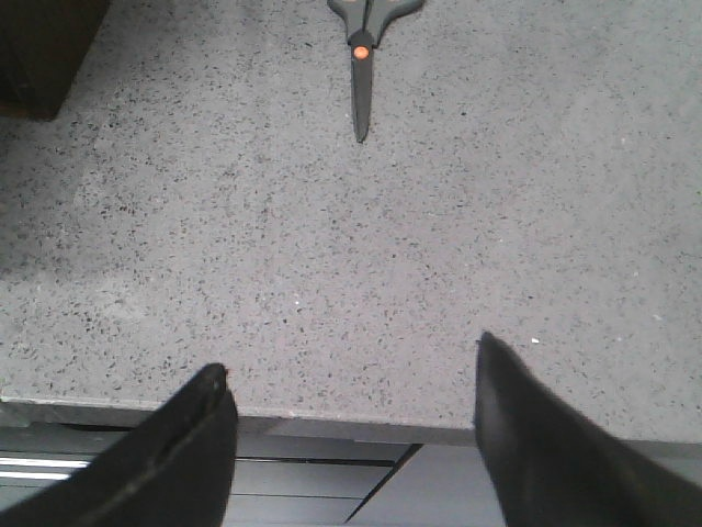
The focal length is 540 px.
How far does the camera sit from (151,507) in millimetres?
72

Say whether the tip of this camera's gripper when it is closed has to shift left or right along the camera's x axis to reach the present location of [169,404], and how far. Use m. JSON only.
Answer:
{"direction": "left", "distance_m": 0.034}

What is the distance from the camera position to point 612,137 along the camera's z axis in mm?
381

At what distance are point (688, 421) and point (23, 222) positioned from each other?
369mm

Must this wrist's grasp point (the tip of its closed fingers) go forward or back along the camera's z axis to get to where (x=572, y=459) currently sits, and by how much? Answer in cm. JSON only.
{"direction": "back", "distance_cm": 4.2}

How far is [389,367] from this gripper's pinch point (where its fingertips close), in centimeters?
16.6

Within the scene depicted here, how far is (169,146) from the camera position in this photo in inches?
13.28

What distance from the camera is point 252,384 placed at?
267mm

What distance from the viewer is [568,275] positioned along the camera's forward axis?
318mm

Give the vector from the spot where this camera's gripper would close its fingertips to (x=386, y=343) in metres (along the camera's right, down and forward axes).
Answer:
(0.018, 0.017, 0.169)

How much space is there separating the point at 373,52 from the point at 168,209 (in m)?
0.194

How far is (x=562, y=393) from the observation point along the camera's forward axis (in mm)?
281

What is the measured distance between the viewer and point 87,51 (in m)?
0.371

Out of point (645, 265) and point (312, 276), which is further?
point (645, 265)

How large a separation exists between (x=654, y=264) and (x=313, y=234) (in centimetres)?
20.6

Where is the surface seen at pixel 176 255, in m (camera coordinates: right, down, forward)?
(-0.095, 0.003, 0.299)

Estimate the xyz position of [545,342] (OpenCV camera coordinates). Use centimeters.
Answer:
(10.8, 4.9, 29.5)

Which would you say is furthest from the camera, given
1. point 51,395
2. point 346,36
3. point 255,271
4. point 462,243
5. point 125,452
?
point 346,36

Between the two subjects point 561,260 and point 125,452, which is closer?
point 125,452

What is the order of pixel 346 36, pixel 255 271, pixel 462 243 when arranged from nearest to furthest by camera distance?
1. pixel 255 271
2. pixel 462 243
3. pixel 346 36

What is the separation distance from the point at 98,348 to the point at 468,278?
0.656 ft

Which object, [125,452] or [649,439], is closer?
[125,452]

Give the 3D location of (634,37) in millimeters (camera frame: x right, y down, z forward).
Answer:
(234, -173, 444)

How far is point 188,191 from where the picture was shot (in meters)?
0.322

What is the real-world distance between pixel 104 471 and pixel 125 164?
284 millimetres

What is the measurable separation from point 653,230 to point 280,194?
0.234 m

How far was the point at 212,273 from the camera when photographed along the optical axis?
29.5 centimetres
